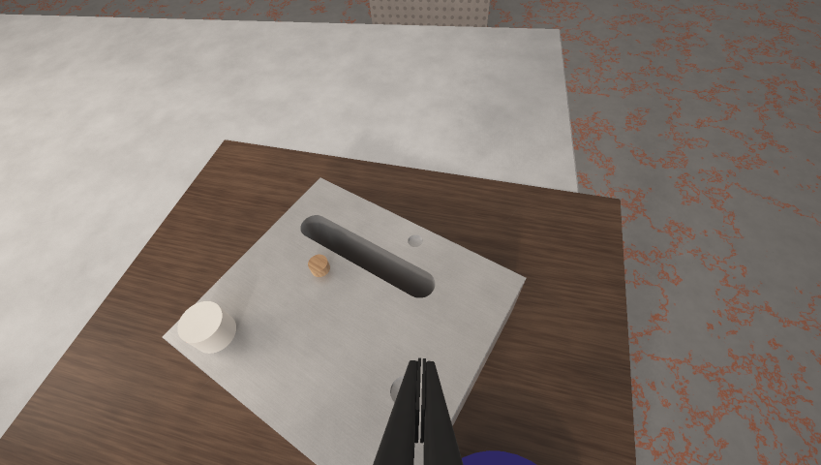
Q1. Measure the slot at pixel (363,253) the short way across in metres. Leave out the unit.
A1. 0.02

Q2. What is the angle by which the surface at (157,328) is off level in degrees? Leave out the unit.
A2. 0

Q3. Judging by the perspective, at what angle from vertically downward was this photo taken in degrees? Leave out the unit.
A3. 34

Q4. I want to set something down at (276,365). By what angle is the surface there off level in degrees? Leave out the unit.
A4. 0

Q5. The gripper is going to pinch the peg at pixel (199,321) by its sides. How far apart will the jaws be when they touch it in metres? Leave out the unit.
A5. 0.03

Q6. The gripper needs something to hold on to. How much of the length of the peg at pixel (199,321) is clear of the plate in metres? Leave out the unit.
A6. 0.02

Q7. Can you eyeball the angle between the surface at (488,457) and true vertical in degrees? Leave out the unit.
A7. 90

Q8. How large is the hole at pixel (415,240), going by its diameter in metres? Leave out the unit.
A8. 0.01

